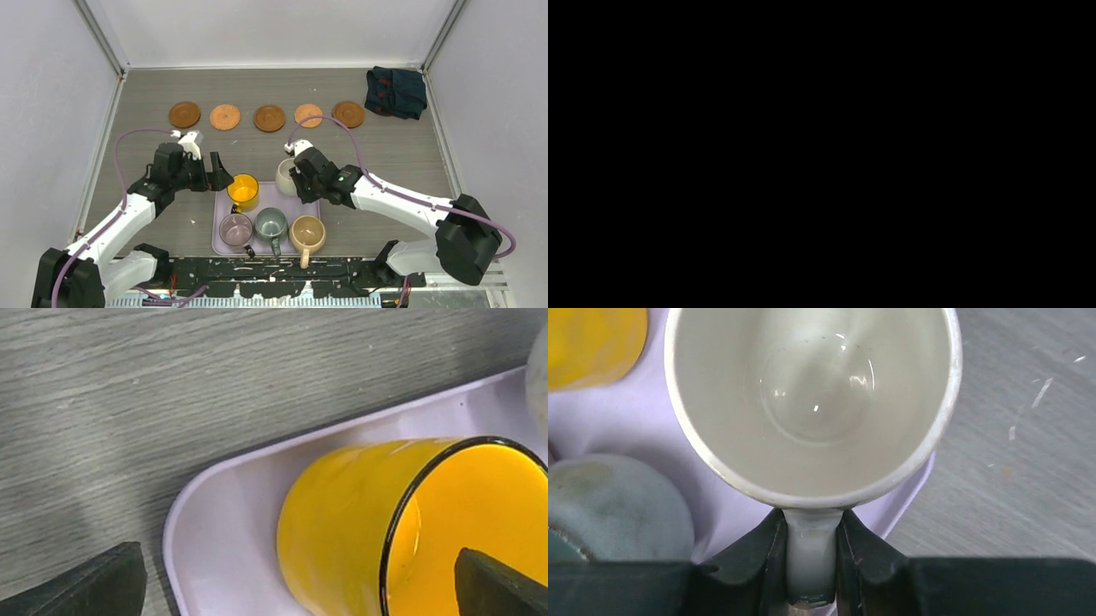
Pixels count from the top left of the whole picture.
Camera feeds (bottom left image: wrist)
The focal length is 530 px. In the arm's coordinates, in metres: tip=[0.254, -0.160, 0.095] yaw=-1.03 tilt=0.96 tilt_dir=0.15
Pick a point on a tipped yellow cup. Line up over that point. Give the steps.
Tipped yellow cup: pixel (347, 534)
Going straight down, the gripper lands at: (209, 531)
Error right in the picture ≈ 0.025 m
Error up in the picture ≈ 0.003 m
Picture right, in the arm's axes = (cos(yaw), sin(yaw)) = (cos(-1.03), sin(-1.03)) = (0.515, -0.857)
Picture up, in the arm's axes = (-sin(yaw), cos(yaw)) = (0.857, 0.515)
Move = error right × picture right + error up × picture up = 0.025 × (0.515, -0.857) + 0.003 × (0.857, 0.515) = (0.015, -0.020) m
Target = tip + move = (0.254, -0.160) + (0.015, -0.020) = (0.269, -0.180) m
Length of the move = √(0.015² + (-0.020)²) = 0.025 m
Lined up already (within 0.02 m)? 0.025 ≥ 0.02, so no
